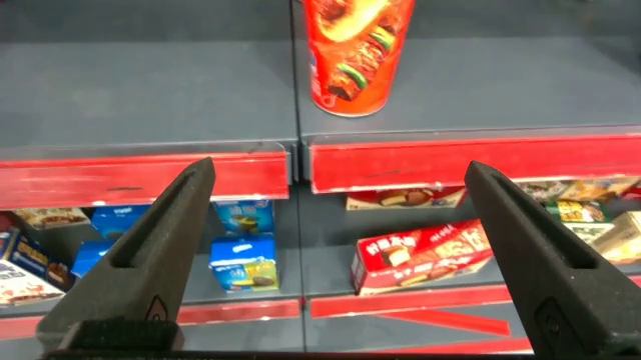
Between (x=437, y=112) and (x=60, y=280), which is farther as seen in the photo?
(x=60, y=280)

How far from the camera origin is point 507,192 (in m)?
0.103

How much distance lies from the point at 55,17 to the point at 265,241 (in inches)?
14.40

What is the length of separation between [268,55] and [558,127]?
263 millimetres

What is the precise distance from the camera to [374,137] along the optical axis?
10.35 inches

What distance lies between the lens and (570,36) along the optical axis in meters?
0.351

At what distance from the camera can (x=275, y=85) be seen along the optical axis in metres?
0.295

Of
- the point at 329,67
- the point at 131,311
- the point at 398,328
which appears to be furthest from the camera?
the point at 398,328

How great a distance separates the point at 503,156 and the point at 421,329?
2.488ft

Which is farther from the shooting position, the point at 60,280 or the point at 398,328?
the point at 398,328

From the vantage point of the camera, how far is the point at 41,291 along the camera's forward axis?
20.88 inches

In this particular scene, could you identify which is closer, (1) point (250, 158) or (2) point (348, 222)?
(1) point (250, 158)

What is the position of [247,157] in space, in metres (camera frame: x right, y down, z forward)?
(-0.055, -0.016, 0.254)

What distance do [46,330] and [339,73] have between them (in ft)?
0.721

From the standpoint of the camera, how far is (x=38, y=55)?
30.9cm

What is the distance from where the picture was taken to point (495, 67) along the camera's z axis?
315 millimetres

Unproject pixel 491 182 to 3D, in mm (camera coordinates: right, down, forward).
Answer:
(55, 2, 105)

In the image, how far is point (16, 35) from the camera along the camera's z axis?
0.324 meters

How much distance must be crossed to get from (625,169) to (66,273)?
0.770 meters

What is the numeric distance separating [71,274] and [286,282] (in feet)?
1.229

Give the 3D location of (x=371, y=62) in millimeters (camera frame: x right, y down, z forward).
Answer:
(38, -83, 237)

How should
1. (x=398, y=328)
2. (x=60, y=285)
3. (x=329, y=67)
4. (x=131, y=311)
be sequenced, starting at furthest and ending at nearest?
(x=398, y=328) → (x=60, y=285) → (x=329, y=67) → (x=131, y=311)

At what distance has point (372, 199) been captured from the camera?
25.88 inches
